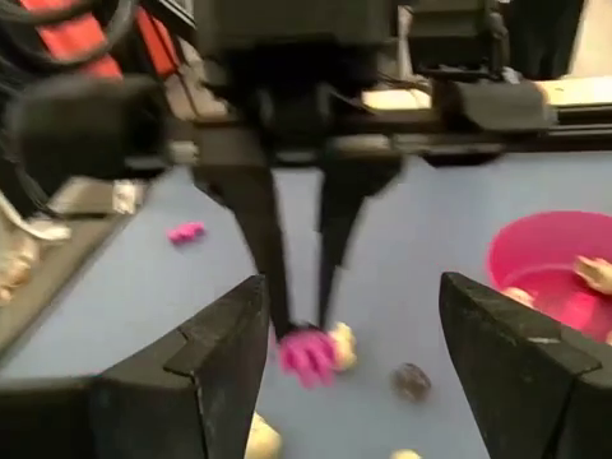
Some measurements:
Please report the distance between the lens and pixel (371, 175). I need it in cm. Number only. 15
Pixel (247, 209) from pixel (408, 222), distance? I need it in cm. Number only. 26
How much farther from the camera is pixel (142, 253) than pixel (379, 274)? I need it in cm. Number only. 8
Is it pixel (170, 184) or pixel (247, 209) that's farther from the camera? pixel (170, 184)
What's the as-the-crow-flies distance from pixel (527, 168) to pixel (371, 175)? I need it in cm. Number only. 34
